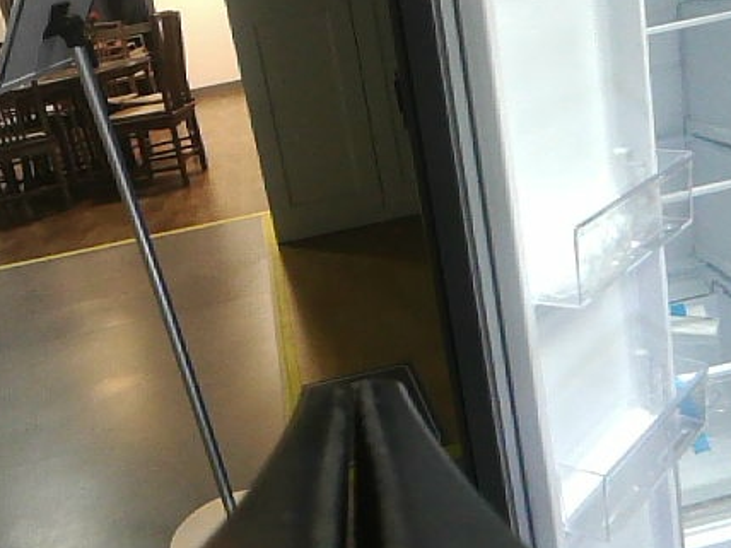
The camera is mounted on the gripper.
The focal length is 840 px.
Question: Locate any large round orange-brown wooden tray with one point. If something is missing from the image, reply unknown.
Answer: unknown

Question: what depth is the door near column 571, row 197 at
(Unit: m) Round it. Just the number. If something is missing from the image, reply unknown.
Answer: 0.9

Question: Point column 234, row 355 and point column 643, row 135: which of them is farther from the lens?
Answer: point column 234, row 355

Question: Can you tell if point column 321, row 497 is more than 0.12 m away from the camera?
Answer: nope

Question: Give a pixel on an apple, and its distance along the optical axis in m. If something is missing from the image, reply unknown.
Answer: unknown

